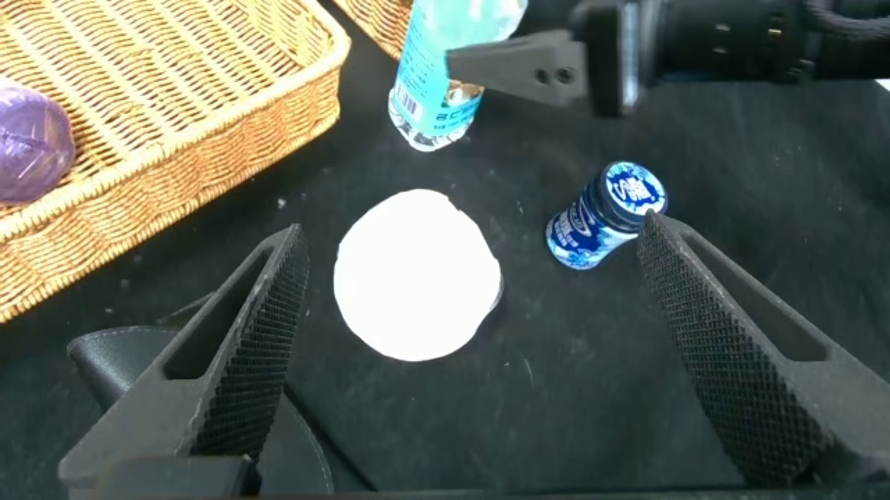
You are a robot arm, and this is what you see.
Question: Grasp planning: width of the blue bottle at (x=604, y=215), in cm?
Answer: Something like 4.3 centimetres.

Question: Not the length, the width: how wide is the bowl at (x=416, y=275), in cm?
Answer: Approximately 10.3 centimetres.

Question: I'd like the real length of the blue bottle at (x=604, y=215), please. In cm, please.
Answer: 8.8 centimetres, roughly.

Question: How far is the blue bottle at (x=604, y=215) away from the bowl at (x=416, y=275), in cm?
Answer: The distance is about 12.5 centimetres.

